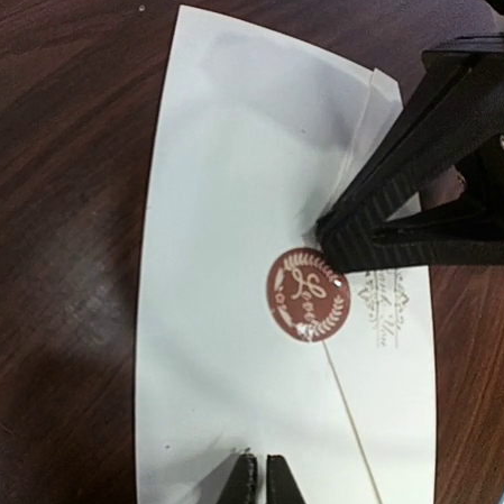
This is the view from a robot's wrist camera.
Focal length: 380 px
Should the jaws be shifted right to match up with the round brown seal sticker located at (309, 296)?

Yes.

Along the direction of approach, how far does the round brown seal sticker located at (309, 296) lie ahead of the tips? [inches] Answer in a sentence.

To be level with the round brown seal sticker located at (309, 296), the gripper must still advance 1.6 inches.

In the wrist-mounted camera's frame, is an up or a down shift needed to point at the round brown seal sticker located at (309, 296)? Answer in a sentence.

To be aimed dead at the round brown seal sticker located at (309, 296), I should move in my camera view up.

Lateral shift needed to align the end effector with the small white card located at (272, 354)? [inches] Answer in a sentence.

The TCP must translate sideways to align with the small white card located at (272, 354), by 0.1 inches to the right.

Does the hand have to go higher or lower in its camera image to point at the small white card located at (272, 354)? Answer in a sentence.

To face the small white card located at (272, 354) head-on, the arm should shift in its camera frame up.

